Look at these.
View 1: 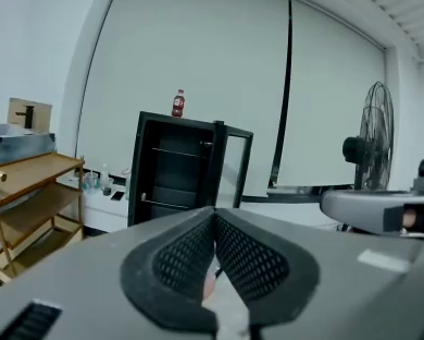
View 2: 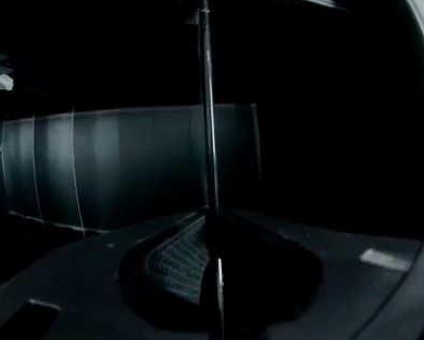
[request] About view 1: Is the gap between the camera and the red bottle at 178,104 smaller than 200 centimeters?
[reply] yes
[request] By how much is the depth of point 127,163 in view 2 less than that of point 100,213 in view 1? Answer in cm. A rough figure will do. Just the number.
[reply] 83
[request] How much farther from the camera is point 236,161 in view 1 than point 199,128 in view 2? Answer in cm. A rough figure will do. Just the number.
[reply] 72
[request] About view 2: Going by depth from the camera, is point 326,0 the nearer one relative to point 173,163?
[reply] yes
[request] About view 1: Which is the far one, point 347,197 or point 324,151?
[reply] point 324,151
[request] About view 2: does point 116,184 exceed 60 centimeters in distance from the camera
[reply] no
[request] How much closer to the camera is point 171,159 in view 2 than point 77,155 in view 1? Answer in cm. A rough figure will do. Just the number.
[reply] 85
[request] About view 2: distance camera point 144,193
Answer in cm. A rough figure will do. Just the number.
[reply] 33
